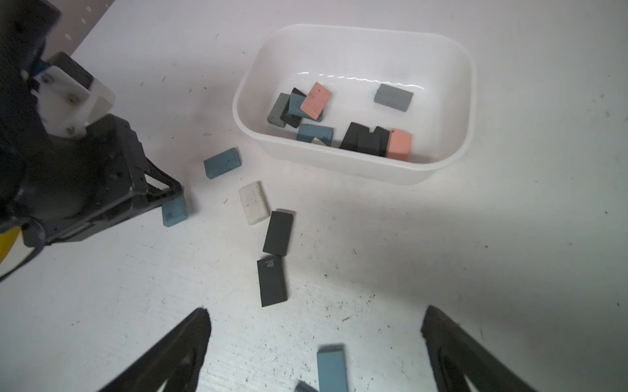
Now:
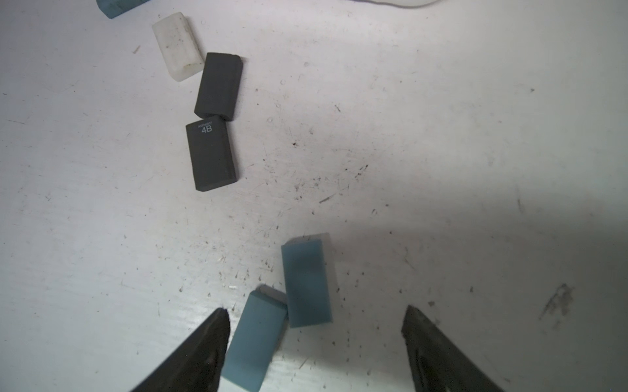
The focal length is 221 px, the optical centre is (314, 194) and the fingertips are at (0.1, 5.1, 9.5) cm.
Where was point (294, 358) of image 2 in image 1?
out of view
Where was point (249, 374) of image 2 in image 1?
out of view
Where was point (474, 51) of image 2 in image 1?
[445, 216]
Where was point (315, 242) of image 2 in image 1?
[339, 351]
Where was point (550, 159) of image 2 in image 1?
[501, 299]
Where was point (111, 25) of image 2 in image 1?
[210, 183]
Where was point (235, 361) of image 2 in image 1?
out of view
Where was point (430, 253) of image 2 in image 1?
[419, 367]
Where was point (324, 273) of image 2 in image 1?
[345, 375]
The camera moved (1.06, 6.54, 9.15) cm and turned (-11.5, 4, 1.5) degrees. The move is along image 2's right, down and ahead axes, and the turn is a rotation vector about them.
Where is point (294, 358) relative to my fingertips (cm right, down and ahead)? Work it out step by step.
Same point in image 1: out of view, so can't triangulate
Estimated depth ~ 13.3 cm
Right of the camera ~ -1.2 cm
Down from the camera ~ 9.3 cm
From the fingertips = (right, down, depth) - fingertips = (-1.2, 9.3, 13.3) - (0.1, 5.1, 9.5) = (-1.3, 4.2, 3.8) cm
Between the fingers? no
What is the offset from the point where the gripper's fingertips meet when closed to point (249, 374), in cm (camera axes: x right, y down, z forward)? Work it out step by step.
Same point in image 1: out of view, so can't triangulate
Estimated depth ~ 12.4 cm
Right of the camera ~ -3.7 cm
Down from the camera ~ 9.5 cm
From the fingertips = (right, down, depth) - fingertips = (-3.7, 9.5, 12.4) - (0.1, 5.1, 9.5) = (-3.8, 4.4, 2.9) cm
Between the fingers? no
